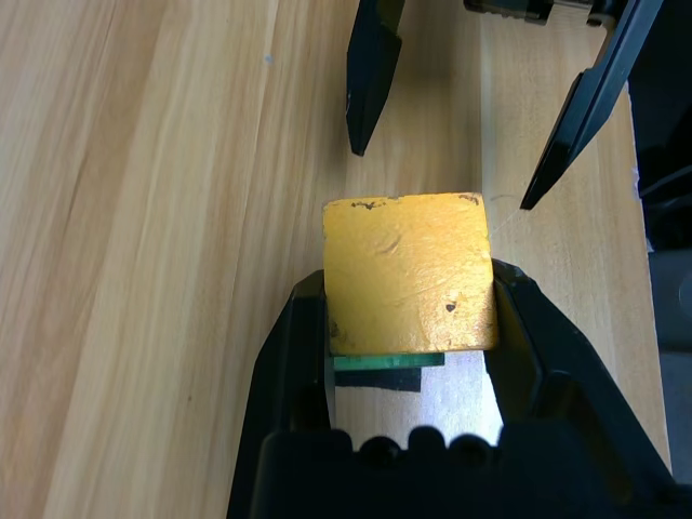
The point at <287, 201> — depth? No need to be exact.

Looks like 25 cm.

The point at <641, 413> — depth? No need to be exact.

Looks like 21 cm.

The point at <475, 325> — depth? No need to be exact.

Looks like 11 cm.

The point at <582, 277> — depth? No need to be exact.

Looks like 23 cm.

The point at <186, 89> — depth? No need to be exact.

Looks like 28 cm.

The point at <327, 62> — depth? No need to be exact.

Looks like 28 cm.

